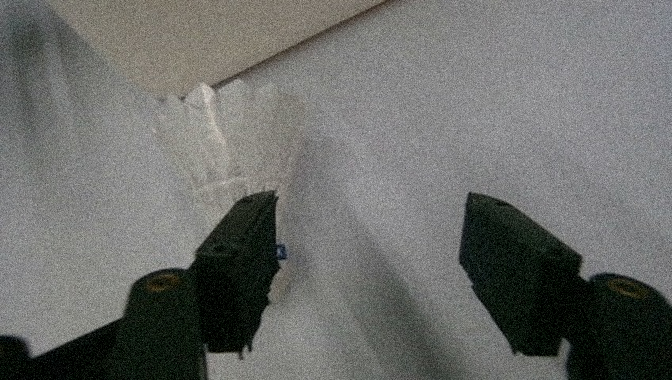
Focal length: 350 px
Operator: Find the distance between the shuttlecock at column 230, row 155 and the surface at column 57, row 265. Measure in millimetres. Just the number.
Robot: 120
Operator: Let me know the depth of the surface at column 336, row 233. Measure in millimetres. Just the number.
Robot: 147
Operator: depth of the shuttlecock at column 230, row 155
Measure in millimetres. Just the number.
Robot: 111
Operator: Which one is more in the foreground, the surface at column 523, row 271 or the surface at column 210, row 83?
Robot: surface at column 523, row 271
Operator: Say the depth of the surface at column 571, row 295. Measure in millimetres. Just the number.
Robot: 68
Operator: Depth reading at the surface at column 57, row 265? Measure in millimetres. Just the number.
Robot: 162
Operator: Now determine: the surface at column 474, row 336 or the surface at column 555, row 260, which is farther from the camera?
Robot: surface at column 474, row 336
